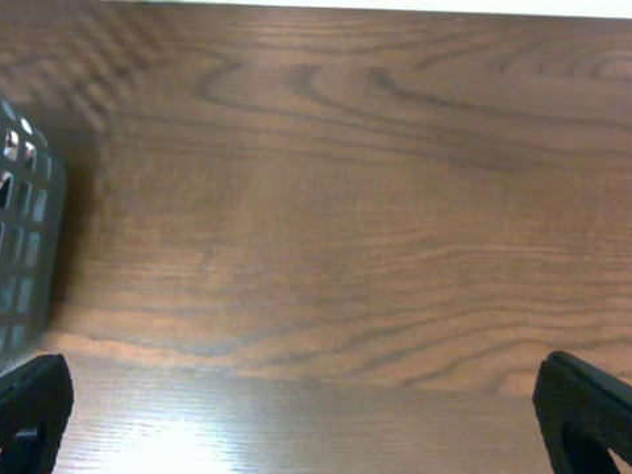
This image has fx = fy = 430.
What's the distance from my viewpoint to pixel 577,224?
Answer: Somewhere near 14.9 inches.
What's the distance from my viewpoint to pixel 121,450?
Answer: Somewhere near 13.8 inches.
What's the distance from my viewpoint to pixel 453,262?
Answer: Somewhere near 14.7 inches.
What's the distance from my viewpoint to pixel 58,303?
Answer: Somewhere near 14.7 inches.
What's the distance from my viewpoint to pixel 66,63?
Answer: Somewhere near 16.4 inches.
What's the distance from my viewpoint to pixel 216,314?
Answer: Somewhere near 14.6 inches.
